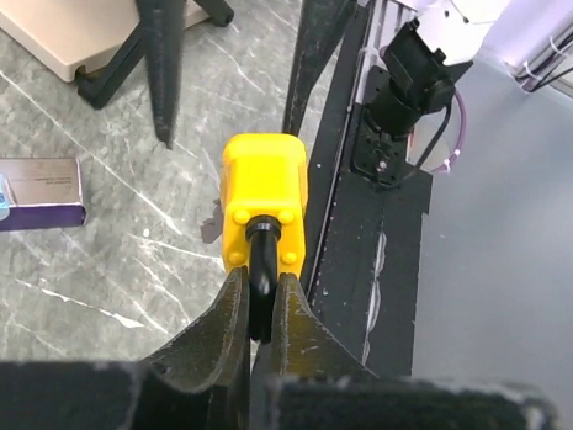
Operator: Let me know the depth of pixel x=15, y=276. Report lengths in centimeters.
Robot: 39.5 cm
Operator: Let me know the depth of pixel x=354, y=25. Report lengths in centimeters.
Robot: 74.7 cm
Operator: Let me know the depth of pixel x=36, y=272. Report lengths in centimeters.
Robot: 40.2 cm
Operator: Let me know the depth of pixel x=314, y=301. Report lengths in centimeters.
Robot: 48.2 cm
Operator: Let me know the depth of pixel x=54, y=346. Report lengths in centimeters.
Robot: 38.0 cm
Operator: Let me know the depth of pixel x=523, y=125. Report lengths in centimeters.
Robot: 77.0 cm
